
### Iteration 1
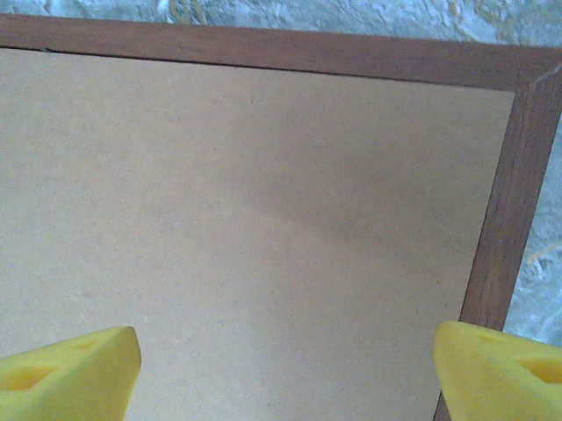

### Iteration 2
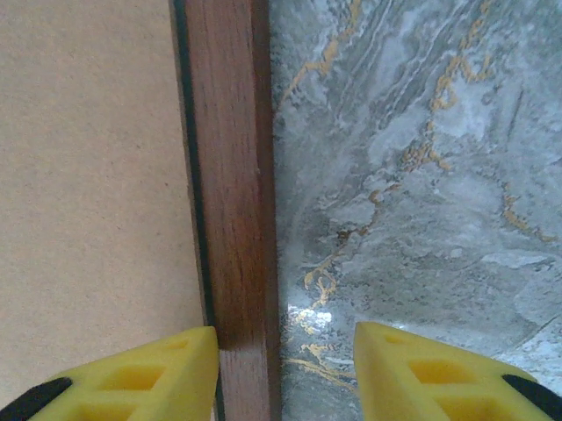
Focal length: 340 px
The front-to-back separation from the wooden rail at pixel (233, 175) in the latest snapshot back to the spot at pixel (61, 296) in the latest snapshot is 3 cm.

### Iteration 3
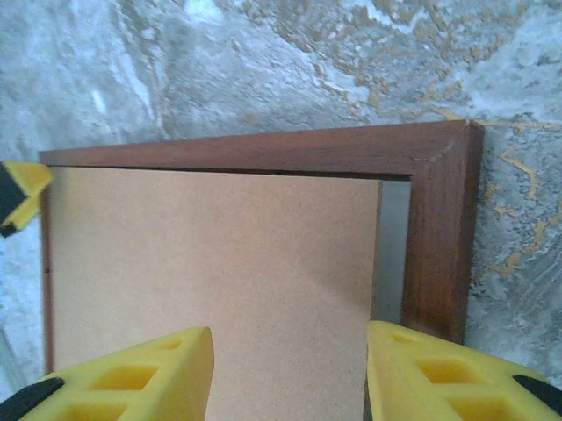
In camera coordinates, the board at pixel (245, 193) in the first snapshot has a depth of 16 cm.
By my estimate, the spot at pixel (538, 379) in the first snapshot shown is 6 cm from the camera.
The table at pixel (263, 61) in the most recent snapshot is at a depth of 16 cm.
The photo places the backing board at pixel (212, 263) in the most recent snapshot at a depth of 17 cm.
